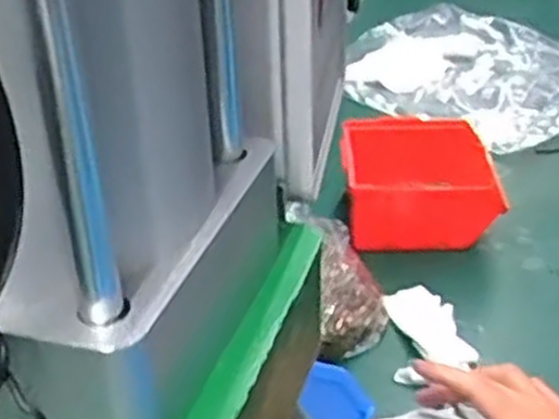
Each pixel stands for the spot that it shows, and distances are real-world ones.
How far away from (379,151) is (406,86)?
0.22m

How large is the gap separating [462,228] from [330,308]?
0.16 m

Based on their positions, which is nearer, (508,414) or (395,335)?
(508,414)

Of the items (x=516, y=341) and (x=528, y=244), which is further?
(x=528, y=244)

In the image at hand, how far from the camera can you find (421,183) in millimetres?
807

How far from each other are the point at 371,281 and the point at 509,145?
300mm

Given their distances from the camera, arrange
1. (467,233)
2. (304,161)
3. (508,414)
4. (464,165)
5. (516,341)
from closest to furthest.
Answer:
(304,161)
(508,414)
(516,341)
(467,233)
(464,165)

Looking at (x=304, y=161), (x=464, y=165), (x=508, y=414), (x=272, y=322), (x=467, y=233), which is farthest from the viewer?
(x=464, y=165)

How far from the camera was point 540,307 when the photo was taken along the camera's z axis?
64.6 cm

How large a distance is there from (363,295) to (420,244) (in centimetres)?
10.4

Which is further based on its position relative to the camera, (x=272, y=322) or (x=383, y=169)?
(x=383, y=169)

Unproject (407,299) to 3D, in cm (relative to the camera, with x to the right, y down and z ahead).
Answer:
(9.7, 6.8, 65.2)

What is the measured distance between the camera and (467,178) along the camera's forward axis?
79.6cm

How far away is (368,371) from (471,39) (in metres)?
0.58

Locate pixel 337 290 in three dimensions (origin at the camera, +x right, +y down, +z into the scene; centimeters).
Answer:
(4.1, 5.7, 61.2)

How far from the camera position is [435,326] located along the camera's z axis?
62.3 centimetres

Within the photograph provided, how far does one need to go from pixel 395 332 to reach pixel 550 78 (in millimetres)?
490

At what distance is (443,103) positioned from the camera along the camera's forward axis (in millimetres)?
936

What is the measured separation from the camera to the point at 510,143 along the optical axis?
87.0cm

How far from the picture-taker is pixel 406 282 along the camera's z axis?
26.91 inches

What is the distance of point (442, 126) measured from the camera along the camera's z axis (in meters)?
0.78

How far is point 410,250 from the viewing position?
0.71 meters

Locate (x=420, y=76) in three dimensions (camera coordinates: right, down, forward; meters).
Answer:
(0.163, -0.153, 1.004)
